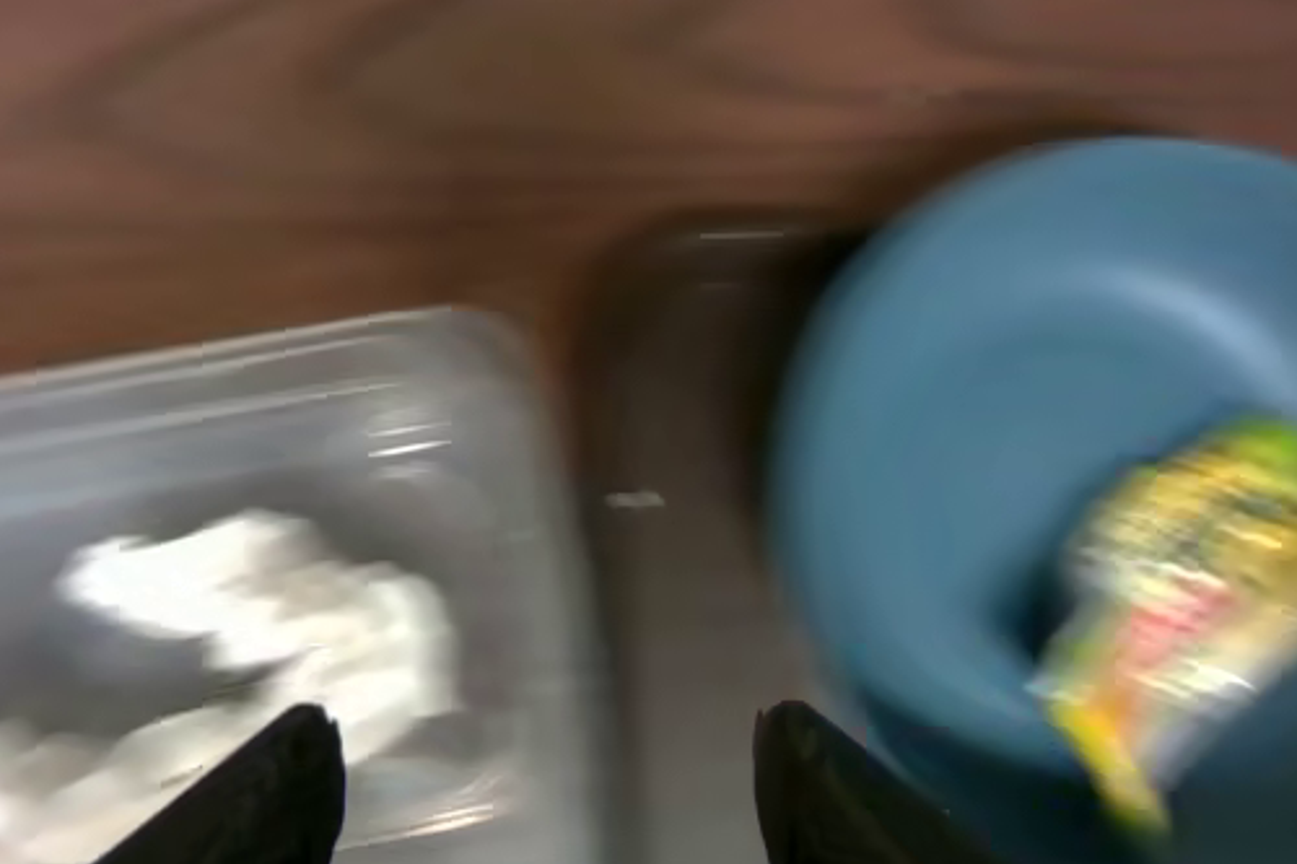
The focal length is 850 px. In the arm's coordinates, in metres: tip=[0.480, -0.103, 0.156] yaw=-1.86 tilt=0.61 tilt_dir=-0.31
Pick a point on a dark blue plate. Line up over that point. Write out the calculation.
Dark blue plate: at (950, 421)
Going straight down, the gripper lands at: (531, 643)
Offset right in the image ≈ 0.130 m
Offset up in the image ≈ 0.068 m
Image right, in the arm's axes = (cos(yaw), sin(yaw)) = (cos(-1.86), sin(-1.86)) = (-0.285, -0.958)
Image up, in the arm's axes = (-sin(yaw), cos(yaw)) = (0.958, -0.285)
Move = offset right × image right + offset up × image up = 0.130 × (-0.285, -0.958) + 0.068 × (0.958, -0.285) = (0.028, -0.144) m
Target = tip + move = (0.480, -0.103) + (0.028, -0.144) = (0.508, -0.247) m
Length of the move = √(0.028² + (-0.144)²) = 0.147 m
Already lined up (within 0.02 m)? 0.147 ≥ 0.02, so no
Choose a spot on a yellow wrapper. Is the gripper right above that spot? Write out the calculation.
Yellow wrapper: at (1197, 603)
Going straight down, the gripper lands at: (531, 643)
Offset right in the image ≈ 0.190 m
Offset up in the image ≈ 0.013 m
Image right, in the arm's axes = (cos(yaw), sin(yaw)) = (cos(-1.86), sin(-1.86)) = (-0.285, -0.958)
Image up, in the arm's axes = (-sin(yaw), cos(yaw)) = (0.958, -0.285)
Move = offset right × image right + offset up × image up = 0.190 × (-0.285, -0.958) + 0.013 × (0.958, -0.285) = (-0.042, -0.186) m
Target = tip + move = (0.480, -0.103) + (-0.042, -0.186) = (0.438, -0.289) m
Length of the move = √((-0.042)² + (-0.186)²) = 0.191 m
Lined up (within 0.02 m)? 0.191 ≥ 0.02, so no
